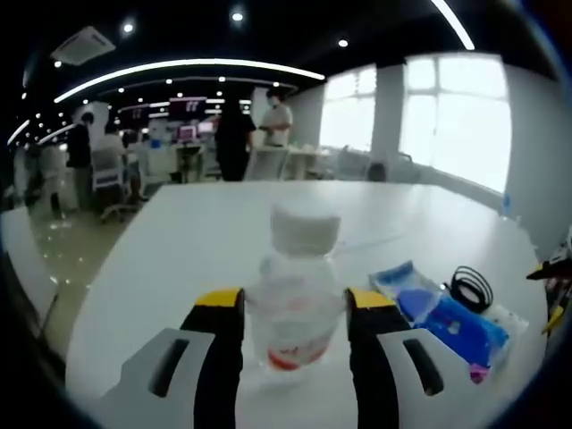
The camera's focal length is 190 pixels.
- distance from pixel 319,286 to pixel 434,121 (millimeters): 2853
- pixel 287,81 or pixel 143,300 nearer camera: pixel 143,300
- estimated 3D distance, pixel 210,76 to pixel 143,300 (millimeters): 5280
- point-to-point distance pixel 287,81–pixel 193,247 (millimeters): 5624
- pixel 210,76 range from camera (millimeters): 3620
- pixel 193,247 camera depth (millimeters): 322
